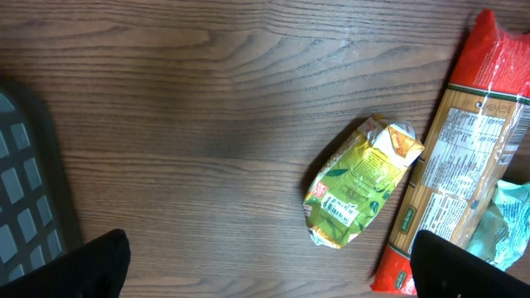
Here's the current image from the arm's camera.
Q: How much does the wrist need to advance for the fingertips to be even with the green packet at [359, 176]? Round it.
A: 14 cm forward.
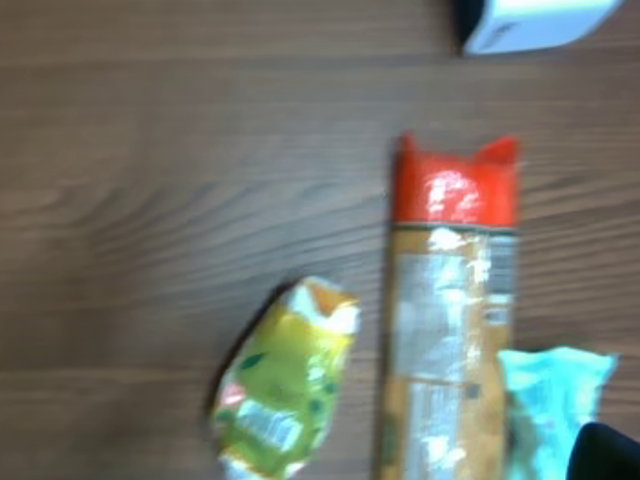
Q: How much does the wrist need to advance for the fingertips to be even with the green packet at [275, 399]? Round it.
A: 22 cm forward.
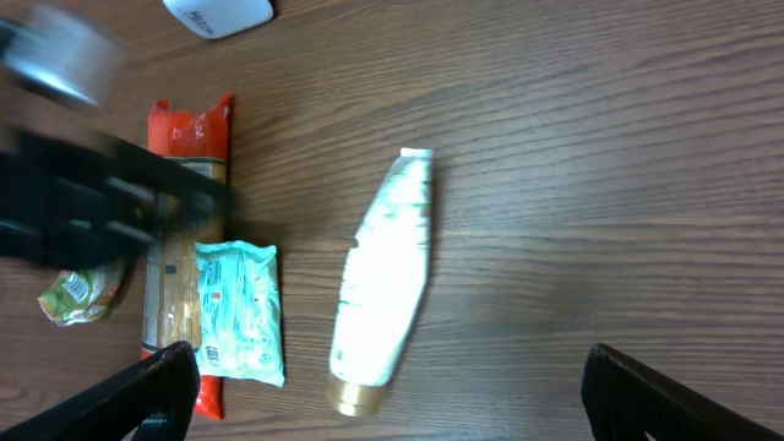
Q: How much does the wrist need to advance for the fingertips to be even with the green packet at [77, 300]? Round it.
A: 26 cm forward.
